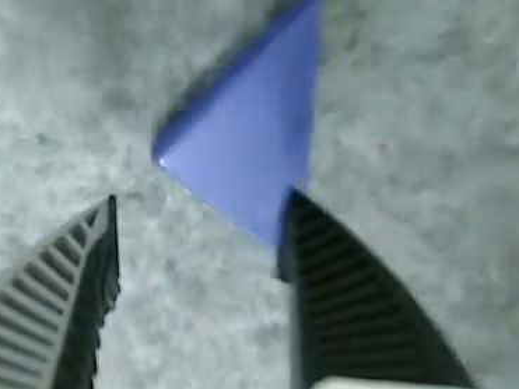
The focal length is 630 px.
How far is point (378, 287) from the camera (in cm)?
9.8
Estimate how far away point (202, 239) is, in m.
0.154
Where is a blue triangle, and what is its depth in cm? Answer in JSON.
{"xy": [248, 126], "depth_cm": 13.8}
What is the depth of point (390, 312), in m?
0.093
